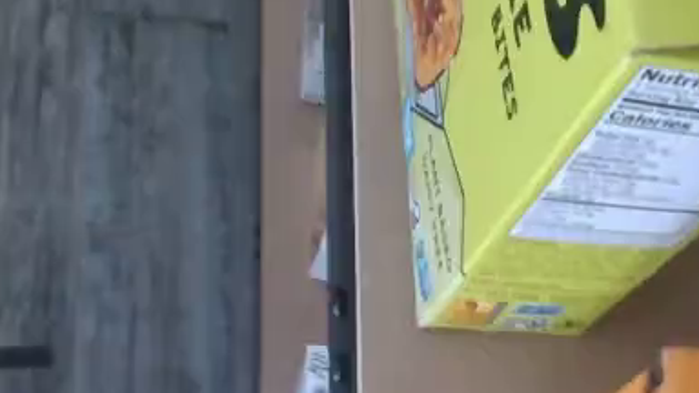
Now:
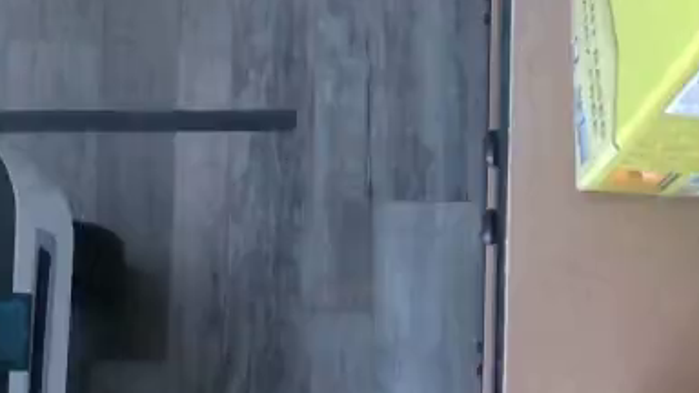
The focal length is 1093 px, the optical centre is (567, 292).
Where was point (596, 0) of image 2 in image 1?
[439, 168]
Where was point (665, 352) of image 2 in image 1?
out of view
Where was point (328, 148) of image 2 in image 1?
[87, 383]
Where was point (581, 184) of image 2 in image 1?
[422, 321]
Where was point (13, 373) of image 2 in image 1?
out of view
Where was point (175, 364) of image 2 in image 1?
out of view
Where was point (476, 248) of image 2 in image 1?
out of view
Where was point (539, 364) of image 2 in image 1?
out of view
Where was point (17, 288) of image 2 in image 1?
out of view
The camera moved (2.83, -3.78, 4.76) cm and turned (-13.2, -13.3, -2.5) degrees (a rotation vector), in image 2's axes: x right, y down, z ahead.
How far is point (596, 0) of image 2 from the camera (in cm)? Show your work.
Same point in image 1: (439, 168)
Lens distortion: small
Without the rotation = (439, 168) rotated by (13.2, 13.3, 2.5) degrees = (707, -100)
Shift in x = 707 − 596 = 111 px
Pixels from centre = 707 − 567 = 140 px
Depth = (focal length × move right − pixels from centre × move ahead) / shift = (1093 × 2.83 − 140 × 4.76) / 111 = (3093.19 − 666.4) / 111 = 2426.79 / 111 = 21.9 cm
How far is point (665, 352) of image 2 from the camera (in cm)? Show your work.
Same point in image 1: out of view, so can't triangulate
Depth ≈ 25.4 cm
